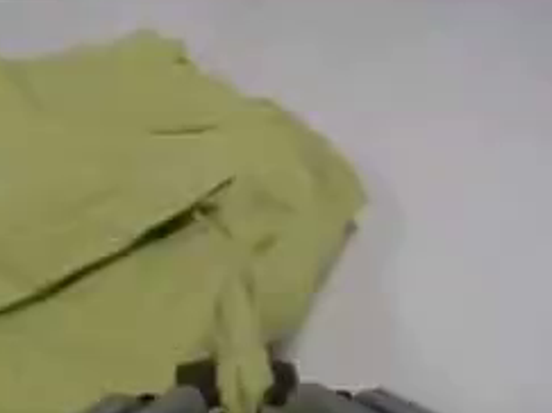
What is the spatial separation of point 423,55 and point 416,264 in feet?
0.802

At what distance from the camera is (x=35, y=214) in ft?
0.987

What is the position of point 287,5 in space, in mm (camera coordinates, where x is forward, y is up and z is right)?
(601, 159, 8)

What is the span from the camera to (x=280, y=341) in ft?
0.831

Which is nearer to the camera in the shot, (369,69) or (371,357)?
(371,357)

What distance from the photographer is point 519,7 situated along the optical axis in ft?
1.971

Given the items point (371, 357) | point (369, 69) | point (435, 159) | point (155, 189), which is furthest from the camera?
point (369, 69)

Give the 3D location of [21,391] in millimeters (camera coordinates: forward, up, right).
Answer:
(215, -54, -75)

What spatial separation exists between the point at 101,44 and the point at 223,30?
89mm

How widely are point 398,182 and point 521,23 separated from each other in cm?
27.5

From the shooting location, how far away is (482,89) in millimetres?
453

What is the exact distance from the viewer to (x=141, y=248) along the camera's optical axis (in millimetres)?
285

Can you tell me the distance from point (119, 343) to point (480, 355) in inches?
4.63

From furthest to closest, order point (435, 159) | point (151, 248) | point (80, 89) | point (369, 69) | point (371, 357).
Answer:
point (369, 69) → point (80, 89) → point (435, 159) → point (151, 248) → point (371, 357)

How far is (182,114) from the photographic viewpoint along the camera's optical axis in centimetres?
39.5

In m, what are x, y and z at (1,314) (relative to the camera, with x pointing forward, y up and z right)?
(0.252, -0.037, -0.095)

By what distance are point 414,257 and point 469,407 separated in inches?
3.17

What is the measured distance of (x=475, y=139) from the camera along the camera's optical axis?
0.396m

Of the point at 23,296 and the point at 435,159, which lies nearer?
the point at 23,296

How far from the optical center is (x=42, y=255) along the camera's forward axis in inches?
10.87

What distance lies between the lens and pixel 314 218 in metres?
0.303

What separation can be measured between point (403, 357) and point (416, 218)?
0.297 feet

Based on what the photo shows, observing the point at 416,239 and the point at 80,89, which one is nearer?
the point at 416,239
